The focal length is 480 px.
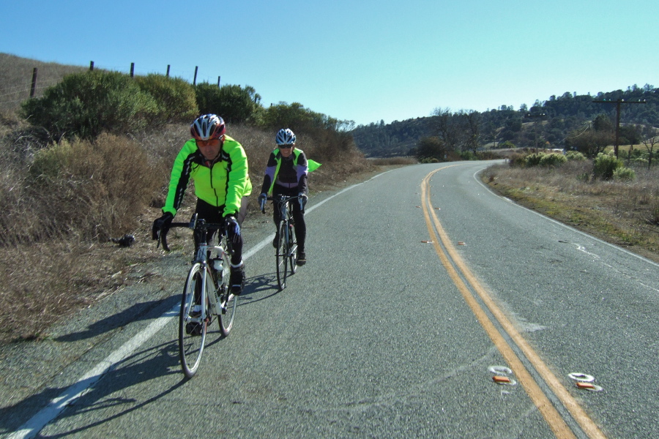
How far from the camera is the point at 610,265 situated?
8266 mm

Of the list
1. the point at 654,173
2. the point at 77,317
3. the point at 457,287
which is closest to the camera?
the point at 77,317

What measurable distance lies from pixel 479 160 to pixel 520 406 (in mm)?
71652

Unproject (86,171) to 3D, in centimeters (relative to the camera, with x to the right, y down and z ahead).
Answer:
(-443, -87, 874)

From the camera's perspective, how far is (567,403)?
355 centimetres

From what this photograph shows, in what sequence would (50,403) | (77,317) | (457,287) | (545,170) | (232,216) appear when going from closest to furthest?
(50,403)
(232,216)
(77,317)
(457,287)
(545,170)

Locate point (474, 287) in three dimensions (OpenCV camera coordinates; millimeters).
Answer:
(1975, 920, 6531)

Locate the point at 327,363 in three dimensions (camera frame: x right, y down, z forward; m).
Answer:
(-0.02, 1.24, 4.13)

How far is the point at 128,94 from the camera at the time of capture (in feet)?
48.9

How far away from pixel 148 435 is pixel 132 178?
7454mm

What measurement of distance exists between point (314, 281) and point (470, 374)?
3.06 m

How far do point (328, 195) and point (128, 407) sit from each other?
14.5 m

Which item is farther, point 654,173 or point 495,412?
point 654,173

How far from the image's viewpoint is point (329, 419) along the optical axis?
3.28 meters

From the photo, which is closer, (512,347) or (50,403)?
(50,403)

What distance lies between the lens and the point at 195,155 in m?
4.44

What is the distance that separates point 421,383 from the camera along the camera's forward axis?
12.5ft

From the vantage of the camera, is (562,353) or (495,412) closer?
(495,412)

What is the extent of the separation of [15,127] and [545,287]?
14627 mm

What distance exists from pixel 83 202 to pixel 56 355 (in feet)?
15.4

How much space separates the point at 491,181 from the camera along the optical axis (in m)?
29.5

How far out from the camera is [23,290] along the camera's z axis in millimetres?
5160

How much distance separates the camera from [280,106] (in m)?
34.7
